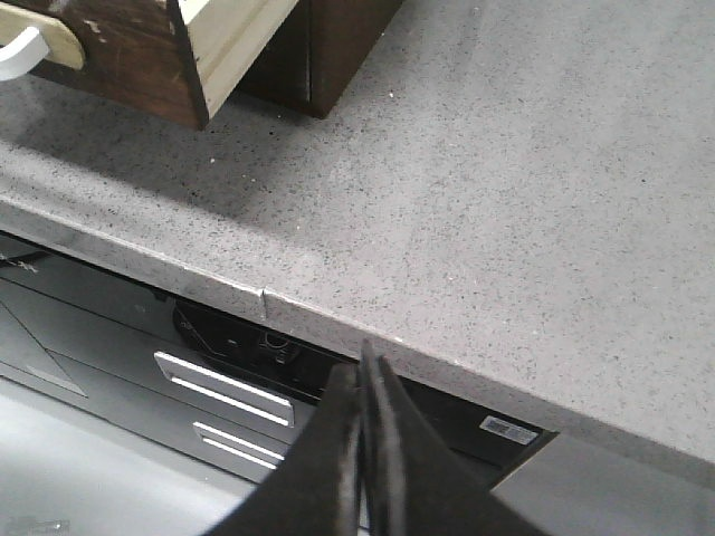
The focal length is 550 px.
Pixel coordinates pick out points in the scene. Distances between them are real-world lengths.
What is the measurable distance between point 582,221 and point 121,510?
3.358 ft

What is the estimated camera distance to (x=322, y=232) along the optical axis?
40.0cm

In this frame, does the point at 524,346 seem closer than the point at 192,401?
Yes

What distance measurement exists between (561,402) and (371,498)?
10.95 inches

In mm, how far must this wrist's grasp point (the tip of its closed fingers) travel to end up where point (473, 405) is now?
330

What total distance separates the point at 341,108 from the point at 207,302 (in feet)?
0.657

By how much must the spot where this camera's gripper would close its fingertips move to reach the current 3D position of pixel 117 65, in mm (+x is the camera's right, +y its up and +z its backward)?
(-122, 127, -162)

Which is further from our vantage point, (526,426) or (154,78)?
(526,426)

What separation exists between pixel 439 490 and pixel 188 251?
1.115ft

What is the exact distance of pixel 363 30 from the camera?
0.478 m

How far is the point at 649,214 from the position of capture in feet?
1.418

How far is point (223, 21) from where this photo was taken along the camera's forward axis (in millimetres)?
282

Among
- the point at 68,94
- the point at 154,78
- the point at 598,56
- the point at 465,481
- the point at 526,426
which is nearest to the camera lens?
the point at 465,481

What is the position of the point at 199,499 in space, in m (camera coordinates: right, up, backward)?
(-0.300, -0.475, -1.077)

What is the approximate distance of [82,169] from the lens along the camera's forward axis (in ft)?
1.372

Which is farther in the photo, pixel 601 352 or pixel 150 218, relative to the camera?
pixel 150 218

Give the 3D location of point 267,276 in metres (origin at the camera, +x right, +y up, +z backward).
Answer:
(-0.059, -0.015, -0.376)

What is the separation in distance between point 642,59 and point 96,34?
0.504 meters

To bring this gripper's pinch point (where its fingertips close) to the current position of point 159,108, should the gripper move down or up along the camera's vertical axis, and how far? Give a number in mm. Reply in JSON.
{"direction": "up", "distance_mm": 110}

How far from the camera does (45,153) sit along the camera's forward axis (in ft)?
1.392

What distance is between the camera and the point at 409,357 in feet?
1.190

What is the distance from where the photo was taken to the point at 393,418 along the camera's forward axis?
0.290 feet

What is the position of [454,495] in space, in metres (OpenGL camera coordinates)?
(0.012, -0.030, -0.068)

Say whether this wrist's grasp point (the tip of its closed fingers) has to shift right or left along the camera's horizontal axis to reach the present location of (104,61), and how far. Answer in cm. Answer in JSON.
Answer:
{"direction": "left", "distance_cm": 12.9}

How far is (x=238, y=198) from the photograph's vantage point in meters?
0.412

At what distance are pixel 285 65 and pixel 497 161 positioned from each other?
18.8cm

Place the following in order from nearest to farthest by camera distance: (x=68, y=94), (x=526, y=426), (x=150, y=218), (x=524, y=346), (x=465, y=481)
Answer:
(x=465, y=481)
(x=524, y=346)
(x=150, y=218)
(x=526, y=426)
(x=68, y=94)
